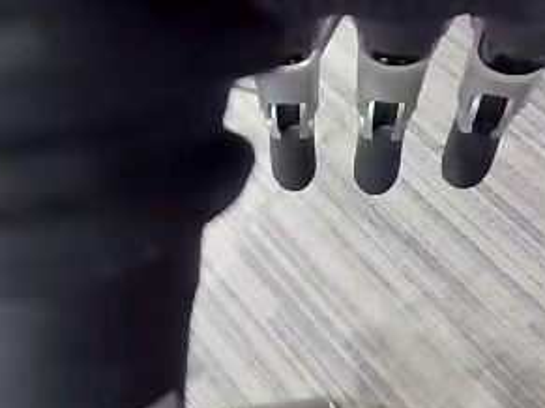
the spot at (113, 311) camera range ... 0.064 meters
depth at the spot at (384, 96) ... 0.152 meters
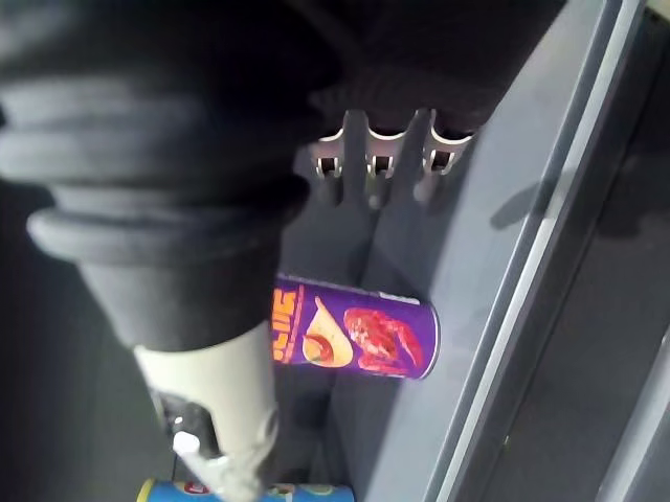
the spot at (166, 120) camera range ... 0.041 meters
depth at the spot at (496, 223) ... 0.168 meters
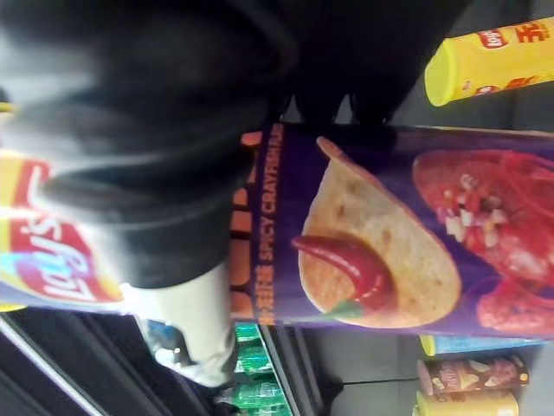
the spot at (543, 174) camera range ... 0.071 meters
depth at the spot at (373, 34) ... 0.062 meters
